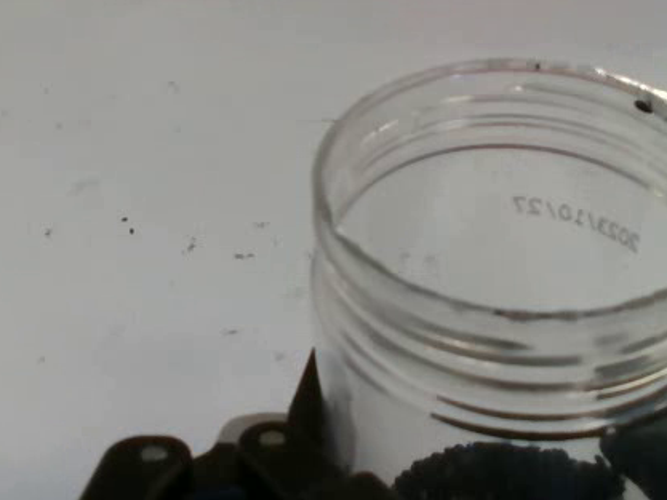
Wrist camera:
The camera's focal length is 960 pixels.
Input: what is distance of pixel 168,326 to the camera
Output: 40.8 cm.
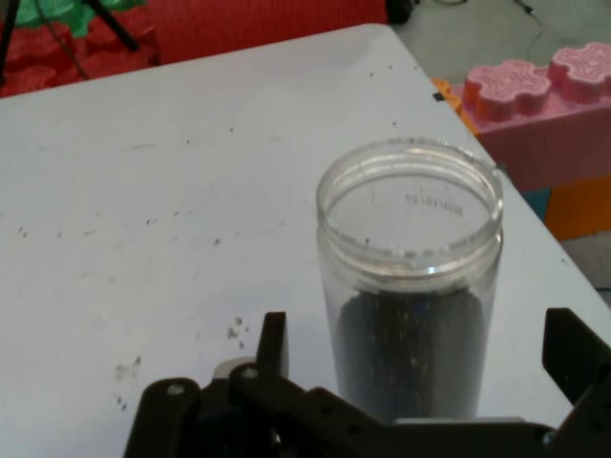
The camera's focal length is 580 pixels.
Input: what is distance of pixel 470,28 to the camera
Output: 189.1 cm.
